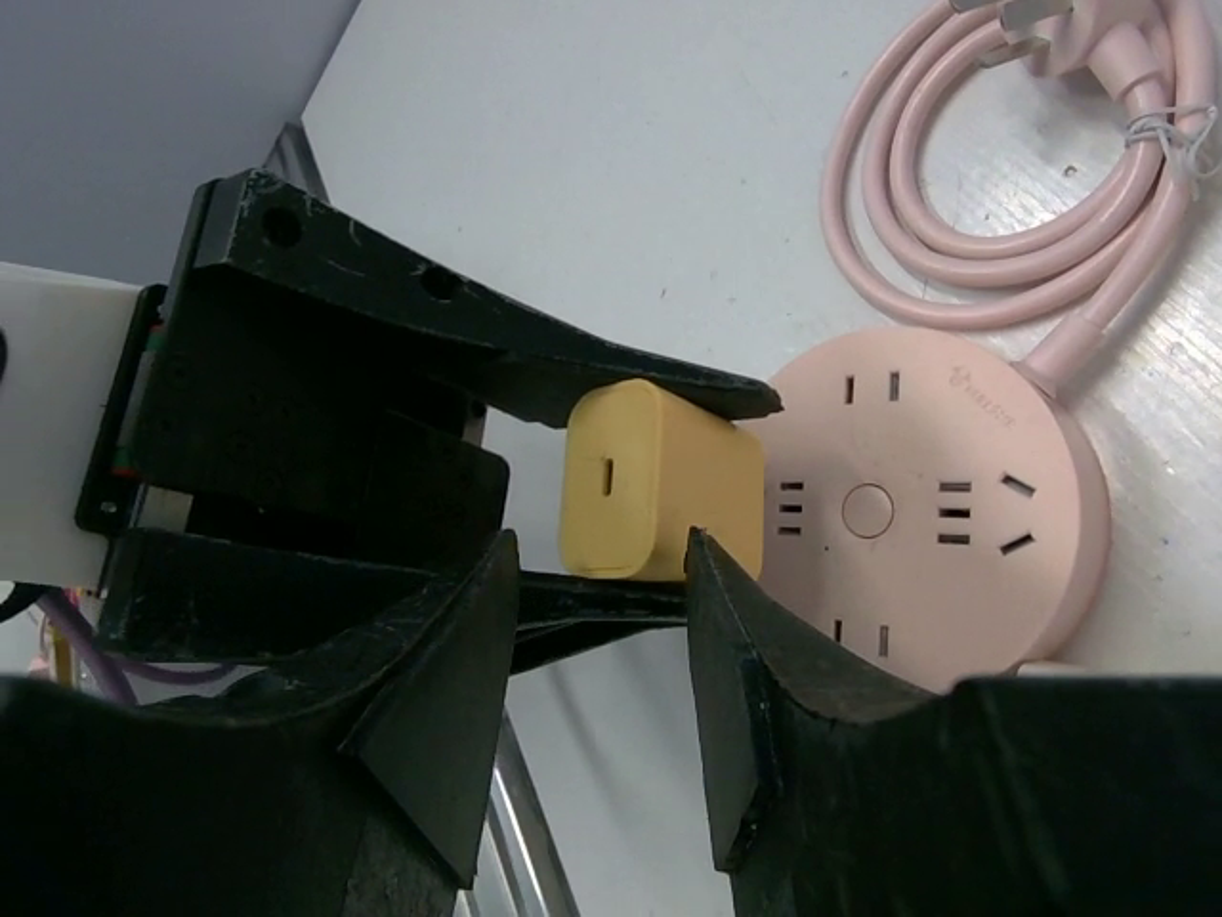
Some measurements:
Operator: False or true: from the camera, it is false that the socket at pixel (x=940, y=516) is right of the small yellow adapter at pixel (x=655, y=467)?
Robot: false
Operator: If the wrist camera were aimed at the socket at pixel (x=940, y=516), which way should it pan to aim at the small yellow adapter at pixel (x=655, y=467), right or left?
Robot: left
